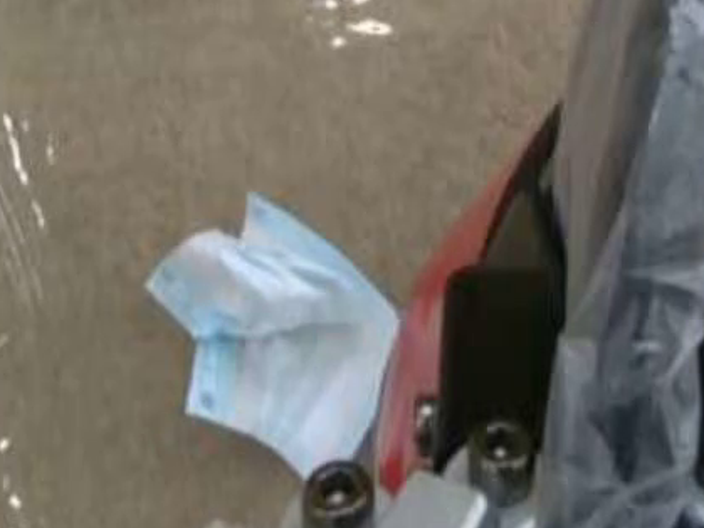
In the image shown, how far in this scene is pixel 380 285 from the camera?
1.557ft

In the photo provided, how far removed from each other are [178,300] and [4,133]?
0.127m

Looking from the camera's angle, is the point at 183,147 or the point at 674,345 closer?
the point at 674,345

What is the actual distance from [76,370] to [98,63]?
138mm

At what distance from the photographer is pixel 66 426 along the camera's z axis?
0.432m

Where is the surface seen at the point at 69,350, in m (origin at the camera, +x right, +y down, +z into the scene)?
(-0.140, 0.033, 0.444)

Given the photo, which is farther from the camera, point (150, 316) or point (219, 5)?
point (219, 5)

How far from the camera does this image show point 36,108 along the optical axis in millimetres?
483

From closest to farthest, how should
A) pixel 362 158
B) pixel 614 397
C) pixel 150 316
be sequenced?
1. pixel 614 397
2. pixel 150 316
3. pixel 362 158

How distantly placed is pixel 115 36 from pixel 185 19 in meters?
0.040

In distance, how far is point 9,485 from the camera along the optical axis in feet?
1.383

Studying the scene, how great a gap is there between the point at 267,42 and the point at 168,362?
6.31 inches

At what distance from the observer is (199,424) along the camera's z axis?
1.443 feet

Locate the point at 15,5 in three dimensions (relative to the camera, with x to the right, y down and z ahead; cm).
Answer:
(-18.7, -11.0, 50.1)

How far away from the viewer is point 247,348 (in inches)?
17.32

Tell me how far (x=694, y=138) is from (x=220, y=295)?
353 mm

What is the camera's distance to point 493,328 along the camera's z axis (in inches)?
4.56

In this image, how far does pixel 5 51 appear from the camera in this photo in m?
0.492

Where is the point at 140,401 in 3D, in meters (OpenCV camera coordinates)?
(-0.105, 0.052, 0.441)

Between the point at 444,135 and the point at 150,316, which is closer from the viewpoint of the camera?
the point at 150,316

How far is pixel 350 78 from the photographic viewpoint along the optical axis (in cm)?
51.4

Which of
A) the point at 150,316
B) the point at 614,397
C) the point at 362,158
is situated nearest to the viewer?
the point at 614,397
